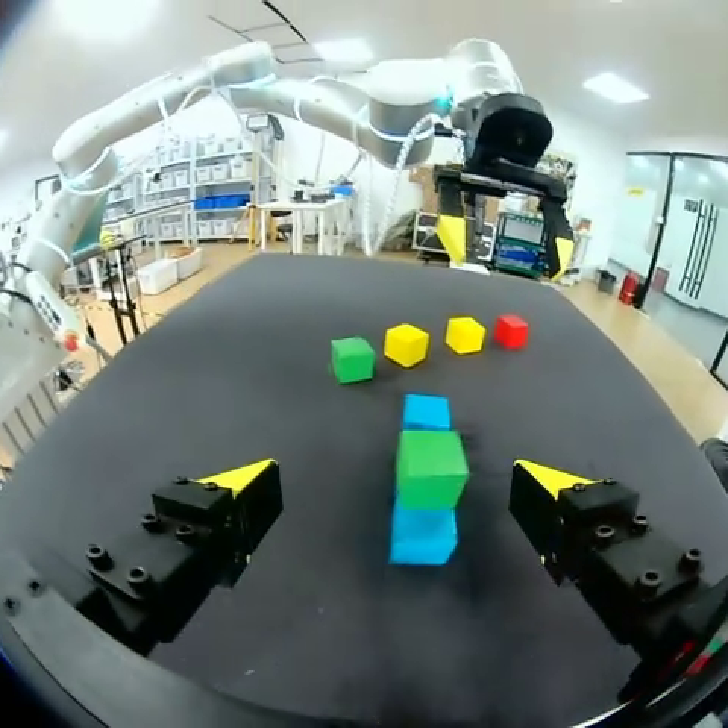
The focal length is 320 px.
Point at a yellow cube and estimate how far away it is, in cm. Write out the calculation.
Location: (405, 342)
Opposite edges: (386, 340), (426, 349)
Apparent span = √((426 - 386)² + (349 - 340)²) = 41 px
Physical span ≈ 4.1 cm
Distance = focal length · physical span / apparent span = 320 · 4.1 / 41 = 32.0 cm
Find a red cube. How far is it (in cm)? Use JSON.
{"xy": [510, 329], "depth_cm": 37.8}
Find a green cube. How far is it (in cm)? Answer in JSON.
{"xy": [433, 466], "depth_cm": 14.2}
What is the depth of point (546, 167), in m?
3.691
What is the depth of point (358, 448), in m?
0.223
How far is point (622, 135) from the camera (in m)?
3.235
